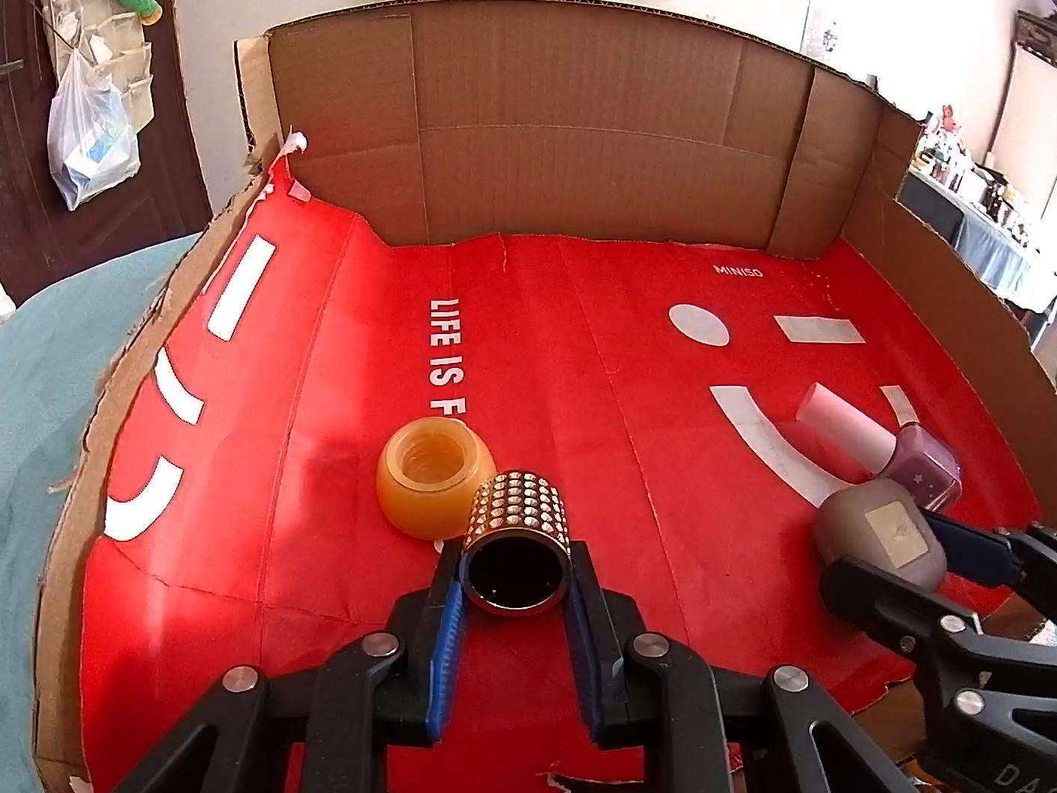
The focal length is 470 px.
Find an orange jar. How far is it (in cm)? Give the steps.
Pixel: (434, 477)
Edges: (401, 533), (460, 421)
Apparent span = sqrt((460 - 401)**2 + (533 - 421)**2) = 127 px
Physical span ~ 3.7 cm
Depth = focal length * physical span / apparent span = 470 * 3.7 / 127 = 13.7 cm
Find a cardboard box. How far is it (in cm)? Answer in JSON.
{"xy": [592, 379], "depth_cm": 17.6}
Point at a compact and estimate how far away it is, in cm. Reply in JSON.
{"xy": [881, 534], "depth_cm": 11.0}
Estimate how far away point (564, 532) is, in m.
0.11
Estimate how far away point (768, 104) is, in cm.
17.7
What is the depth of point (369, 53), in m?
0.15
